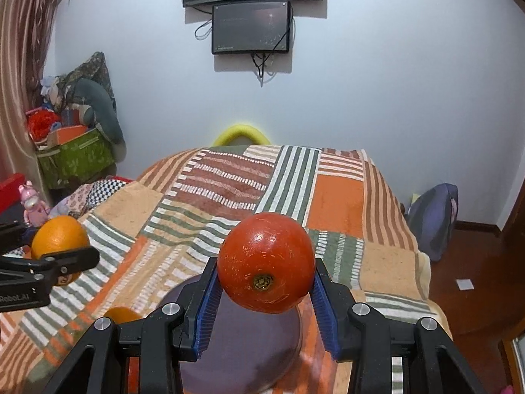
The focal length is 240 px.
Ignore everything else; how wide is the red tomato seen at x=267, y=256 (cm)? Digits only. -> 4.2
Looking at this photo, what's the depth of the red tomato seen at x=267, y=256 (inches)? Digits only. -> 3.6
